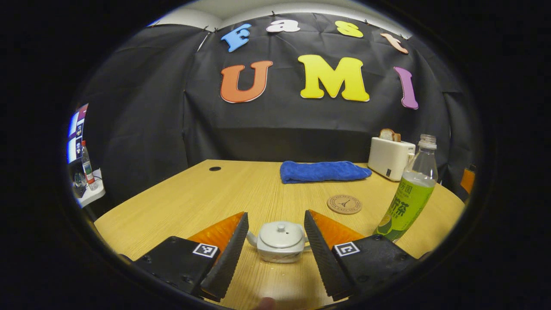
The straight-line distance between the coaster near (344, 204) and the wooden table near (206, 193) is 36 cm.
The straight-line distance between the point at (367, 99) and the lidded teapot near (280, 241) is 70 cm.
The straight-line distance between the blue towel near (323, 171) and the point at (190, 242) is 45 cm.
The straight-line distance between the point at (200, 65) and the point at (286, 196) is 98 cm.
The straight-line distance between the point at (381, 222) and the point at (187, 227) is 34 cm.
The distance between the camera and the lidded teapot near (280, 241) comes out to 12 cm.
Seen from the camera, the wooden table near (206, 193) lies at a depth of 34 cm.
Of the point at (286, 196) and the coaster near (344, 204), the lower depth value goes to the coaster near (344, 204).
